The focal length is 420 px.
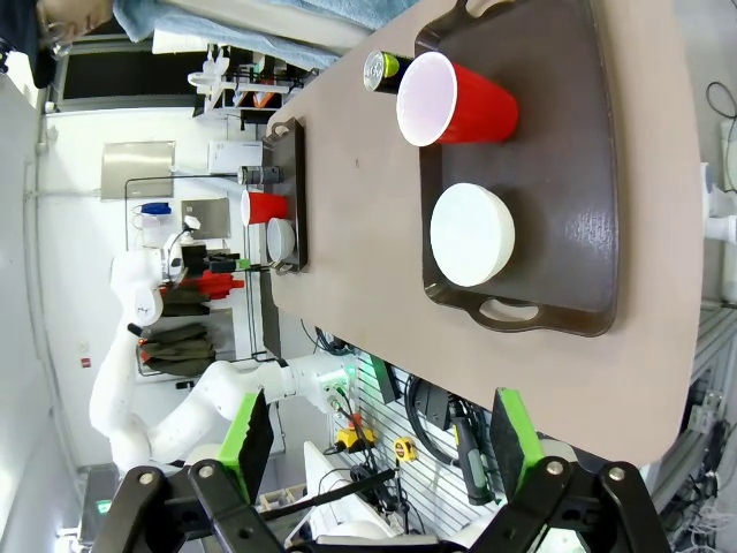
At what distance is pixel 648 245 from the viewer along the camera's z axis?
0.31m

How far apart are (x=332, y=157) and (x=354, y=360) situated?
57.1 cm

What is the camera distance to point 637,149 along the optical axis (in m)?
0.31

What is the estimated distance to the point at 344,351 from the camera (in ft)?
3.88

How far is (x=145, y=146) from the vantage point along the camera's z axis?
4.08 metres

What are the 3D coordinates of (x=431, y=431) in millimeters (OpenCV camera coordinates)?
(124, 318, 873)

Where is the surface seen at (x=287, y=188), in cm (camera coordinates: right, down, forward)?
(-23.0, -25.8, 106.8)

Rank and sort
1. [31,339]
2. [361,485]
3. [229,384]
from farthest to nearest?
1. [31,339]
2. [229,384]
3. [361,485]

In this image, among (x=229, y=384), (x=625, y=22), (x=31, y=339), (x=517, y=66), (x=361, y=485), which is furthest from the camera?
(x=31, y=339)

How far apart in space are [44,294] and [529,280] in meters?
5.14

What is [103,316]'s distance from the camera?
4077 mm

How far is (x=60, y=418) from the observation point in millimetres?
3823

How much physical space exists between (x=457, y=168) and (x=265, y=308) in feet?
14.07

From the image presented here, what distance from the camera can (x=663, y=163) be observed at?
0.29m

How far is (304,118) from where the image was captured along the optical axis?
0.96m

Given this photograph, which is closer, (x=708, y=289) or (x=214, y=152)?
(x=708, y=289)

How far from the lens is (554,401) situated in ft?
1.39

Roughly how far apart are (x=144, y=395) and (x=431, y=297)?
470.9cm

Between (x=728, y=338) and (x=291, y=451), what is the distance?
4.72m

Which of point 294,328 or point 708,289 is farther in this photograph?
point 294,328

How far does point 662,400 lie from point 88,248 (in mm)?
5056

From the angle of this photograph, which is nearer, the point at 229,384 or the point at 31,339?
the point at 229,384

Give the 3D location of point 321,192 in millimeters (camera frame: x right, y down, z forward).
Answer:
(-116, -204, 897)
